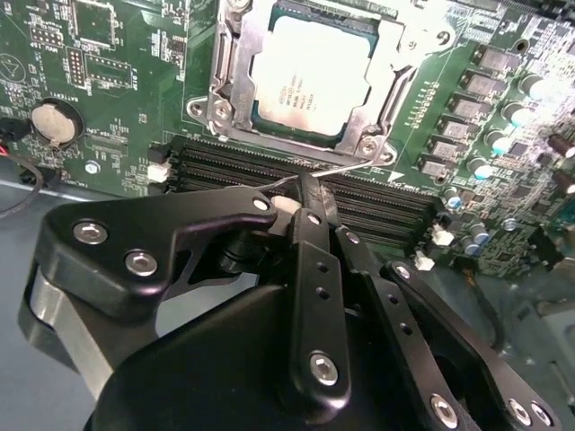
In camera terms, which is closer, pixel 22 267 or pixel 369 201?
pixel 22 267

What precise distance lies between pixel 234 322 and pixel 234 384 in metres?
0.014

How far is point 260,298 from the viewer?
0.271 feet

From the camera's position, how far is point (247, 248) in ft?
0.350

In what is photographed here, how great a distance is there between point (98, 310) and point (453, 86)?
6.22 inches

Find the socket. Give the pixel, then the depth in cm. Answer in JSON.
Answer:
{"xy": [224, 85], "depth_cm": 15.5}

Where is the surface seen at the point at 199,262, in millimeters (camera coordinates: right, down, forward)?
(-26, 14, 105)

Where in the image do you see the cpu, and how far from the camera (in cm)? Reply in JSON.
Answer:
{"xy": [311, 76], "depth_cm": 14.8}

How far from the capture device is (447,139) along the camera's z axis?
167 millimetres

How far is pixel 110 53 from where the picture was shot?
15.4 cm

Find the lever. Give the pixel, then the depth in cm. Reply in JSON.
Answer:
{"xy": [329, 171], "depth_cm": 18.3}

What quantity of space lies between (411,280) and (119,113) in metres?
0.151

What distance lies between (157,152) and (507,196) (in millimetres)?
180

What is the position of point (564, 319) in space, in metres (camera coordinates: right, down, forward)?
(0.132, 0.050, 0.167)

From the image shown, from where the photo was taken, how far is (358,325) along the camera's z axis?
89mm

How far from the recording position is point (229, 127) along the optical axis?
0.170m

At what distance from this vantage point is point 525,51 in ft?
0.474

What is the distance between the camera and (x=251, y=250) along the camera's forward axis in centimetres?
10.8

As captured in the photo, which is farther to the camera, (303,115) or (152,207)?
(303,115)

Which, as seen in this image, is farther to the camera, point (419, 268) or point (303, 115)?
point (419, 268)
